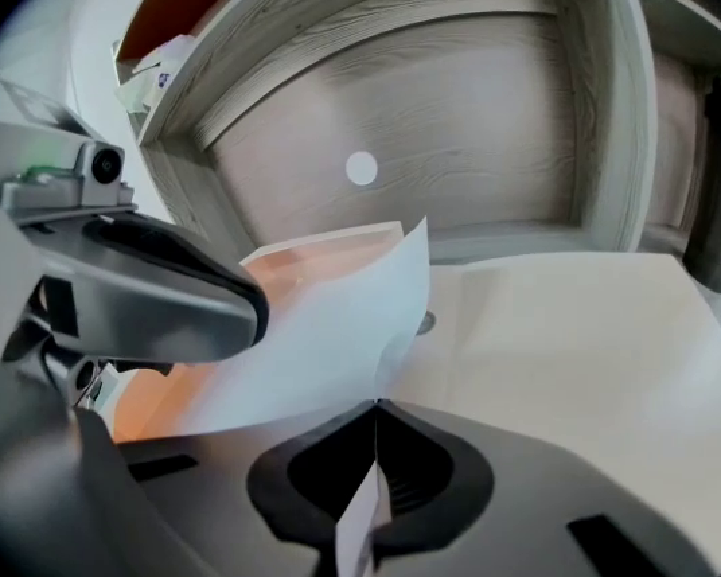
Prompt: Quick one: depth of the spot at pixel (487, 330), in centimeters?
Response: 12.1 centimeters

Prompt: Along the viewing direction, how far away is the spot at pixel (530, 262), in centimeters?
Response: 14.2 centimeters

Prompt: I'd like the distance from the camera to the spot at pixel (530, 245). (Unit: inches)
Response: 7.4 inches

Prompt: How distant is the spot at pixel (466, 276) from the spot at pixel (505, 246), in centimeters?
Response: 8.3 centimeters

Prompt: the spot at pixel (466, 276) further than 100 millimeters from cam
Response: yes

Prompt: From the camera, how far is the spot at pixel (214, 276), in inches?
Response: 2.7 inches

